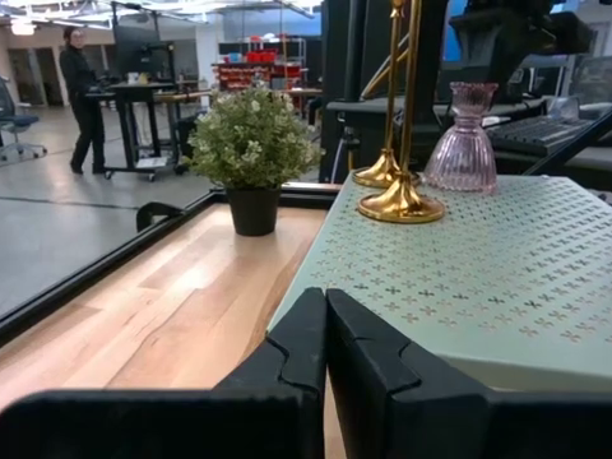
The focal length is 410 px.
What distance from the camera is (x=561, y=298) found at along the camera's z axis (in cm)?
21.4

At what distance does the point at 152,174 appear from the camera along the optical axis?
3519mm

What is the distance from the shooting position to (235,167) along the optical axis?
22.25 inches

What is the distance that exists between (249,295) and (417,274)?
0.860 ft

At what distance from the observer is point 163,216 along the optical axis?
676 mm

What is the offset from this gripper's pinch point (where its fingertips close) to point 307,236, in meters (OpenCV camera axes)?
(-0.003, -0.010, 0.493)

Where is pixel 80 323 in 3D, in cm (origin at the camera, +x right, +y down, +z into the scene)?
(-23.1, 9.6, 41.1)

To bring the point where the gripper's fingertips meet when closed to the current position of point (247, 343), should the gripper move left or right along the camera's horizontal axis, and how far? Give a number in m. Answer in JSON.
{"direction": "left", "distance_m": 0.060}

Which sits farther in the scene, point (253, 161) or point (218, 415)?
point (253, 161)

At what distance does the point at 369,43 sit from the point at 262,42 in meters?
3.154

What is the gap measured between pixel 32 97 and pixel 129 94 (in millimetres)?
2192

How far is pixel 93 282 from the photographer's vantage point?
1.614 feet

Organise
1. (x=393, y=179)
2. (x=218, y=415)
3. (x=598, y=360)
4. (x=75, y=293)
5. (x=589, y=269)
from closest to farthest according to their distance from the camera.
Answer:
(x=218, y=415)
(x=598, y=360)
(x=589, y=269)
(x=393, y=179)
(x=75, y=293)

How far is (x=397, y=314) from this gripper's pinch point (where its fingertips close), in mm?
103

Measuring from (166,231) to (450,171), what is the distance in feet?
1.415

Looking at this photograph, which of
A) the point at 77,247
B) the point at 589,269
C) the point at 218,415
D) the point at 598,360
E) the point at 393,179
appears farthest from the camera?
the point at 77,247

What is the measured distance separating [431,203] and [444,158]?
75 millimetres

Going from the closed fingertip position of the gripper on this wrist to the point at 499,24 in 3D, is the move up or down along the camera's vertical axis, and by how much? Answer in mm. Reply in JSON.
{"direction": "up", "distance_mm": 188}

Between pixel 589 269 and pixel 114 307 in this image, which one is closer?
pixel 589 269

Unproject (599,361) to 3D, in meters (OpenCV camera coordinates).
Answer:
(0.120, 0.054, 0.172)

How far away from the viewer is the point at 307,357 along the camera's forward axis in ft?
0.223

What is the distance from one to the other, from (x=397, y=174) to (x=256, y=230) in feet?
1.080

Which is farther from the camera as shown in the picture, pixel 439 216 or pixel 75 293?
pixel 75 293

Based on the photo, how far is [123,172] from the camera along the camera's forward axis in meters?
3.619

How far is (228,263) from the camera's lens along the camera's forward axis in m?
0.527

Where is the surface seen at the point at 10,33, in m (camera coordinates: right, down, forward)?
(-3.194, -2.119, 4.301)

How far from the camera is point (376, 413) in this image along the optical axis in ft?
0.212
